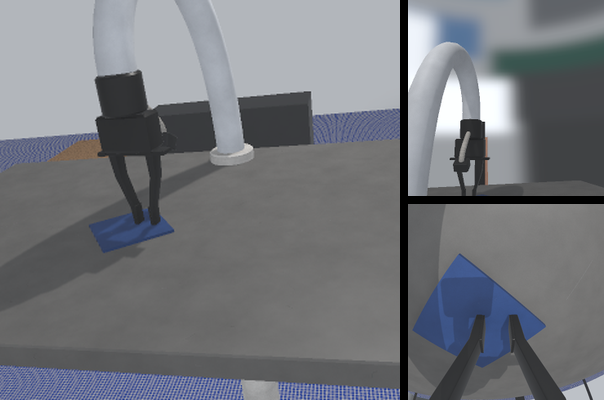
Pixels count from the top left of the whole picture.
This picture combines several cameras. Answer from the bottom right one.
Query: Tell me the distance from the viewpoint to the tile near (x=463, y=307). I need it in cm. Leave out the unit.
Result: 11.0
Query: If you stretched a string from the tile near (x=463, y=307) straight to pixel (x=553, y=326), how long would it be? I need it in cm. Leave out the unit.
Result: 10.1
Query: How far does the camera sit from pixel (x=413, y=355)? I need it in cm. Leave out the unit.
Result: 15.7
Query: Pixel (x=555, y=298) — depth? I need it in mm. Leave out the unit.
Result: 119
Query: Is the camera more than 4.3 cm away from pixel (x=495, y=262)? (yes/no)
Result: yes
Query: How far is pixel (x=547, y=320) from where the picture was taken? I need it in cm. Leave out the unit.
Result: 13.3
